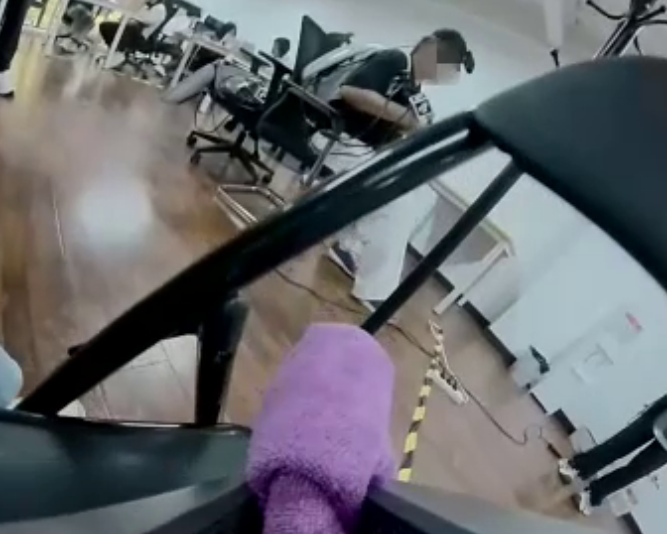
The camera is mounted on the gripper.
[request] What's the depth of point (221, 177) in this frame? Answer in a sentence.
[reply] From the viewpoint of this photo, point (221, 177) is 1.75m away.
[request] How far does point (221, 177) sit from point (235, 88)? Answer in a sentence.
[reply] In the real scene, point (235, 88) and point (221, 177) are separated by 0.51m, point to point.
[request] what's the real distance point (550, 231) to point (56, 263)
Answer in a sentence.
[reply] The actual distance between point (550, 231) and point (56, 263) is close to 3.29m.
